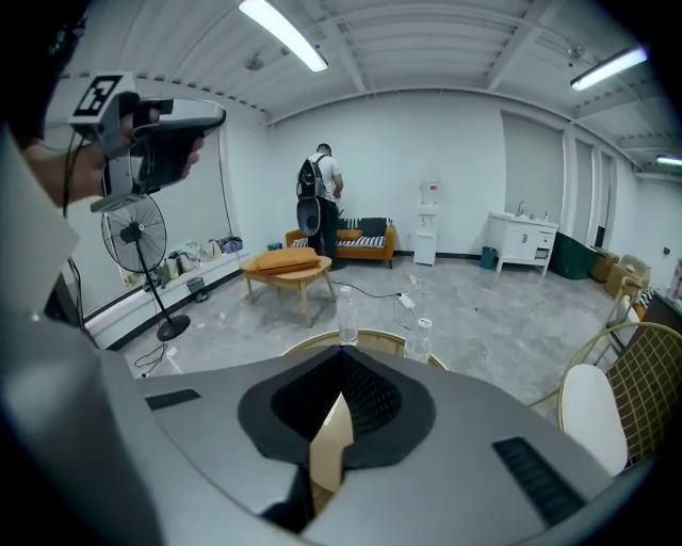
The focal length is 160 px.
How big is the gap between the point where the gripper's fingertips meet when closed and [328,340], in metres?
0.537

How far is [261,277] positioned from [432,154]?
2.760 meters

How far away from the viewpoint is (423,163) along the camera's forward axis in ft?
6.672

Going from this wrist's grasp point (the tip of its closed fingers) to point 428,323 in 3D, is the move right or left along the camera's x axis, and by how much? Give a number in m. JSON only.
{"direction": "right", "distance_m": 0.188}

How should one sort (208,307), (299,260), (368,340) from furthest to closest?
(208,307) → (299,260) → (368,340)

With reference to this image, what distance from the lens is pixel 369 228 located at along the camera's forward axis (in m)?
2.603

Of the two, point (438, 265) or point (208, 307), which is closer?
point (208, 307)

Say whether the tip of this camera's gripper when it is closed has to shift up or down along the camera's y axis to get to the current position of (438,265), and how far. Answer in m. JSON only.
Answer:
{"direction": "up", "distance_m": 0.098}

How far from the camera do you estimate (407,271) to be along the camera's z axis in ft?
6.889

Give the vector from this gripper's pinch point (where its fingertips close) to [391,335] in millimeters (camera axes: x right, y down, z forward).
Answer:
(201, 203, 471)

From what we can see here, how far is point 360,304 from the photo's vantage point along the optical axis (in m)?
1.544

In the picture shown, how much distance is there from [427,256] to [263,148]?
135.67 inches

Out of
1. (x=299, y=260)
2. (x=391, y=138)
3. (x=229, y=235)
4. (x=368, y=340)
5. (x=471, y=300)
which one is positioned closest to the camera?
(x=368, y=340)

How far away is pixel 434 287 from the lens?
5.474 ft

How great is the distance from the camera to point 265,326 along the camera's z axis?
1.340 metres

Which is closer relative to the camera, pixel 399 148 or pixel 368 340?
pixel 368 340

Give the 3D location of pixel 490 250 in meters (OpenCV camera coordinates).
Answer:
(2.163, -0.259, 1.848)

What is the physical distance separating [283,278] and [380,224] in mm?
1919

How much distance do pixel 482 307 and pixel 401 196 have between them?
1.902 m

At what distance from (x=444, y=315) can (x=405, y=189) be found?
76.06 inches

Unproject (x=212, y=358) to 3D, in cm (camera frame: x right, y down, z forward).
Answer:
(-100.3, 71.3, 98.5)

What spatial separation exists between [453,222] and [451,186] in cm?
55.4

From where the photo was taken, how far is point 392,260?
2.500 metres

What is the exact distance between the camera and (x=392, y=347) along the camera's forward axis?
552 millimetres

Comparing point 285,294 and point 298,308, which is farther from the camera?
point 285,294

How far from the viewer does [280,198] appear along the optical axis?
3.014m

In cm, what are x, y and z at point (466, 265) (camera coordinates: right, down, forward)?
(190.7, -4.6, 211.5)
